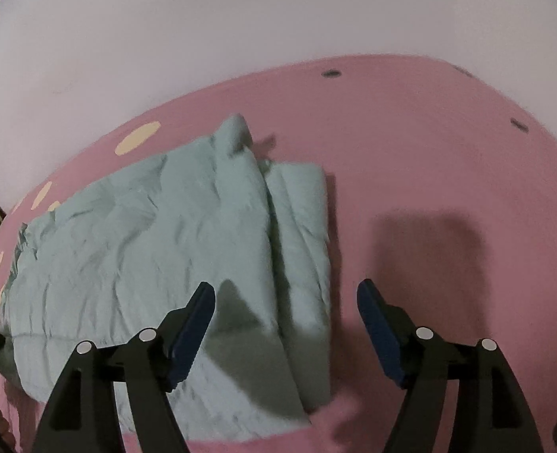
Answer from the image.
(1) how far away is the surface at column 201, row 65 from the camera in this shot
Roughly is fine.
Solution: 0.47 m.
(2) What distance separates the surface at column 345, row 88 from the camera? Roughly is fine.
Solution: 0.34 m.
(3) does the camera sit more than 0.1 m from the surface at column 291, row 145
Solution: Yes.
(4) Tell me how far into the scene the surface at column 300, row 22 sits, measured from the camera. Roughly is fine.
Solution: 0.42 m.
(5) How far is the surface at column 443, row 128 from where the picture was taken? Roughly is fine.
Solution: 0.24 m.
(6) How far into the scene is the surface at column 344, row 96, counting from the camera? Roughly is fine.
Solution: 0.33 m.
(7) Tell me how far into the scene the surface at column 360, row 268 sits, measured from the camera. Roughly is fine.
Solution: 0.16 m.
